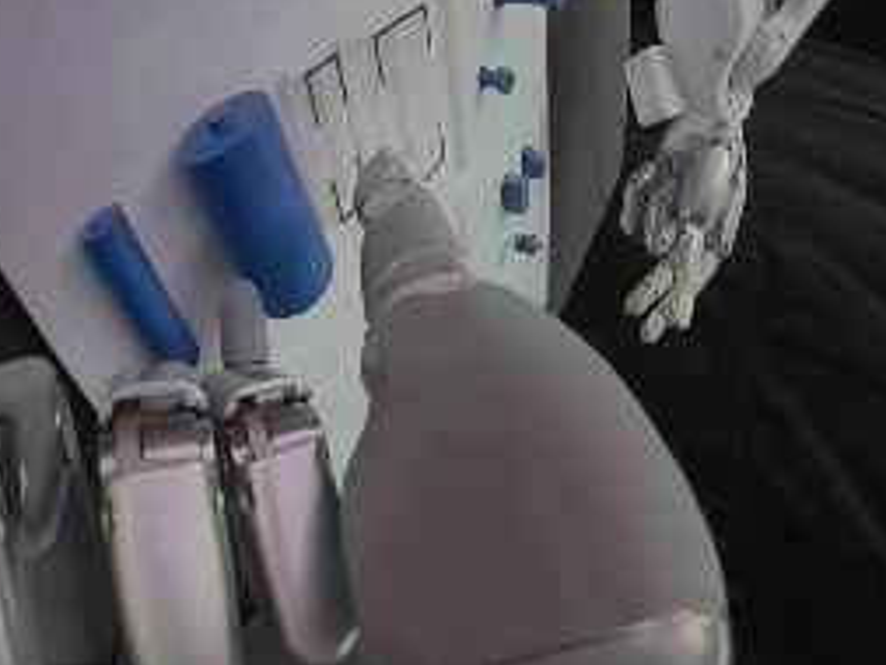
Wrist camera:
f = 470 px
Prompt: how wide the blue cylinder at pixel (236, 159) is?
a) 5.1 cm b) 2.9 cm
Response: b

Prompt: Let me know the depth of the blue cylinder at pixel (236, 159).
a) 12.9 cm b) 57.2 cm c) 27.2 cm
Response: a

